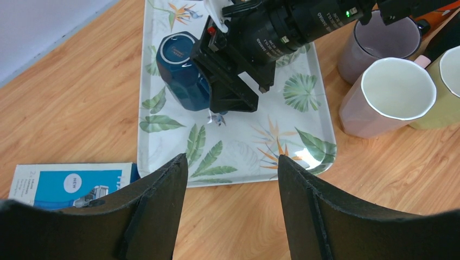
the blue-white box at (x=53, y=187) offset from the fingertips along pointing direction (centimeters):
7
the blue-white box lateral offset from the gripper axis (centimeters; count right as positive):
-27
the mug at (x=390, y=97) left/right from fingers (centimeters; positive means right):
+21
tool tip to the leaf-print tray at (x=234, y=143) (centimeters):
23
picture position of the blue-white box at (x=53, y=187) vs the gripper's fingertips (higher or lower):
lower
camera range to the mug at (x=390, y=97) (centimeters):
31
